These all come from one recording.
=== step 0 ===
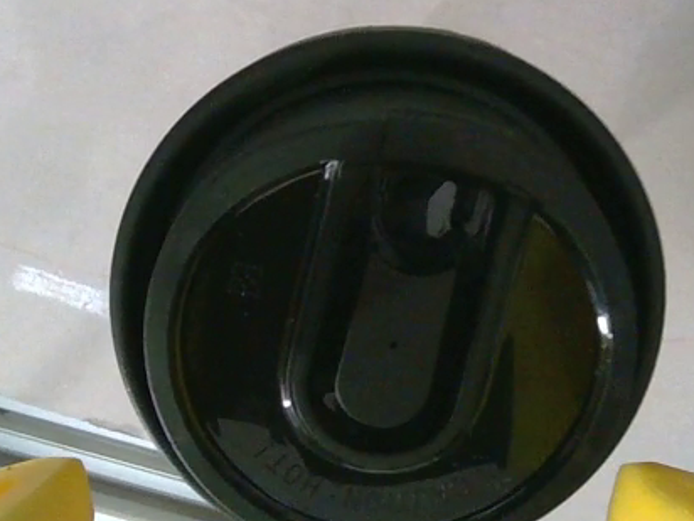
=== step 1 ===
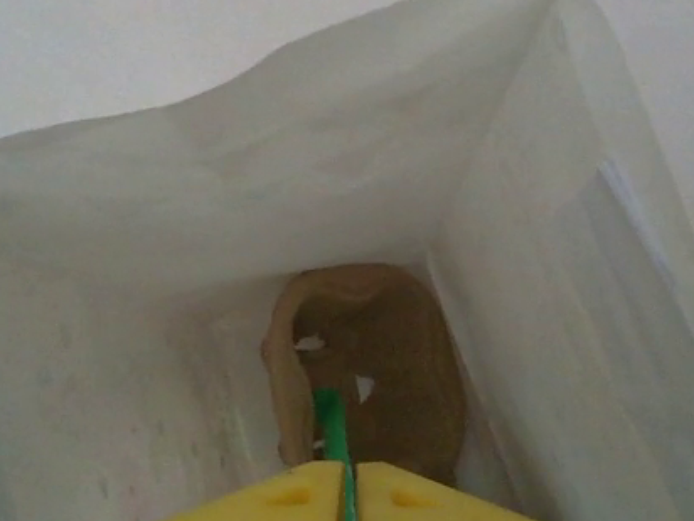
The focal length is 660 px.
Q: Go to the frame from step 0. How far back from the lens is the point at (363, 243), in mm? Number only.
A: 88
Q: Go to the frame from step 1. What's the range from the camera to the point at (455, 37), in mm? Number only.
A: 93
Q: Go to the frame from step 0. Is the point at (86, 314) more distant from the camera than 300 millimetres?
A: no
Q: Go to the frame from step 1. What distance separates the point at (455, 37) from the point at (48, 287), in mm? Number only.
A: 110
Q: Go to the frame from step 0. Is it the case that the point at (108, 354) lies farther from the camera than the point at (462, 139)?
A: yes
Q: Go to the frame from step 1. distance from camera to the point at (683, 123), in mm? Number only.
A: 359
